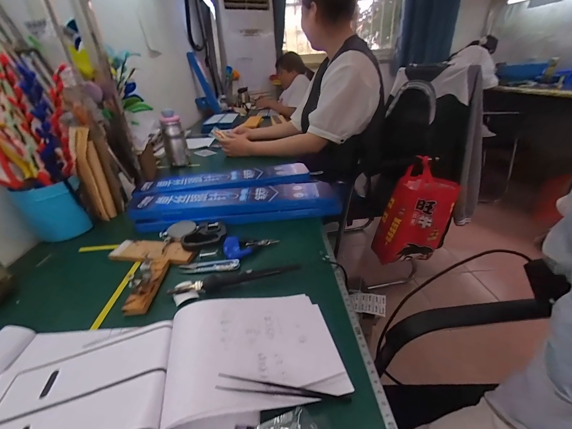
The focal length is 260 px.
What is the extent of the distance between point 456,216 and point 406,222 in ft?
0.988

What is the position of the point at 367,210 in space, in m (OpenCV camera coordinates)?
(0.352, -0.018, 1.107)

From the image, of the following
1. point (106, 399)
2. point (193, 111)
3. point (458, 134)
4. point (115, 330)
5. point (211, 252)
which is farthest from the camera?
point (193, 111)

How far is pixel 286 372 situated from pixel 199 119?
7.306 ft

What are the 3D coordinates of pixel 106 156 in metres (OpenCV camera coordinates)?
(-0.434, -0.141, 0.618)

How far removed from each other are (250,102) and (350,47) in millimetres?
1963

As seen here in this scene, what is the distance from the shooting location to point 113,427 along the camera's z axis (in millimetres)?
221

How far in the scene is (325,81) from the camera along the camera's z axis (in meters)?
0.876

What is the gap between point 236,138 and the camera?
3.337ft

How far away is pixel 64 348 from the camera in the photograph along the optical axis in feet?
0.998

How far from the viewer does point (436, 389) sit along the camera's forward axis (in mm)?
488

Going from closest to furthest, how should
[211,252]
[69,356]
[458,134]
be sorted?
[69,356]
[211,252]
[458,134]

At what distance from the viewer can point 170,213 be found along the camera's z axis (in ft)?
1.785

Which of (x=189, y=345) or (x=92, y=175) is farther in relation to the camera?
(x=92, y=175)

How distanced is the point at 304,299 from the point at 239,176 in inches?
16.76

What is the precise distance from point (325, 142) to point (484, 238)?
4.304 feet

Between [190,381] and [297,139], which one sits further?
[297,139]

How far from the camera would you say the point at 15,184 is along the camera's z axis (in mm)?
461

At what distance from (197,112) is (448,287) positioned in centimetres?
216.8

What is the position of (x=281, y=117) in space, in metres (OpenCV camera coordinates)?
(-0.034, -0.674, 1.776)

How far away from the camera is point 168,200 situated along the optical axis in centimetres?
58.3

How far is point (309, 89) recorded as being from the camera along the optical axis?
3.872 ft

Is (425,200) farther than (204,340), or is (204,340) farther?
(425,200)
